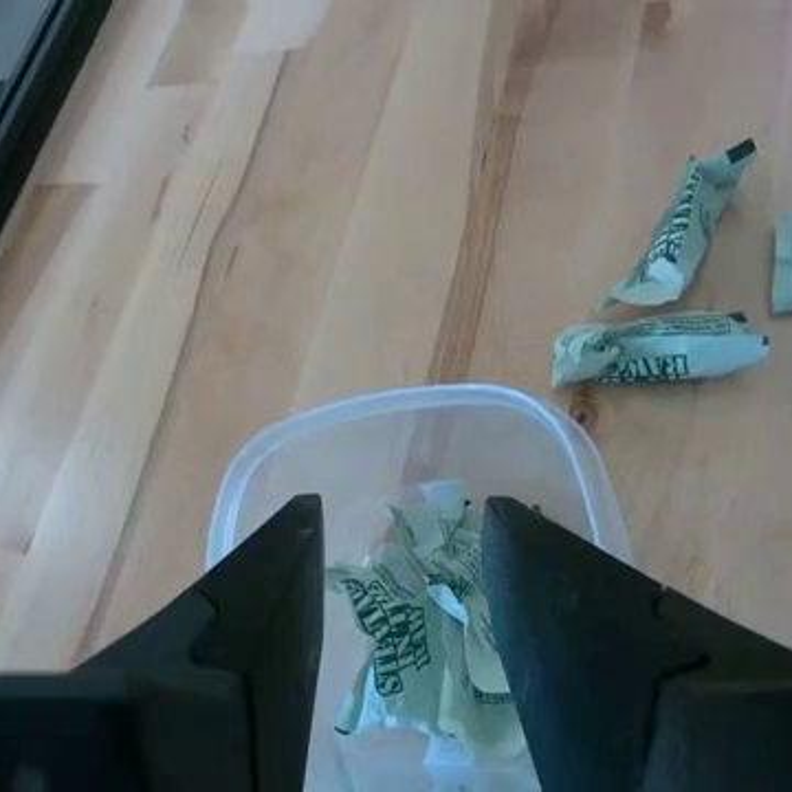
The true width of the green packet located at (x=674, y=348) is 17 mm.
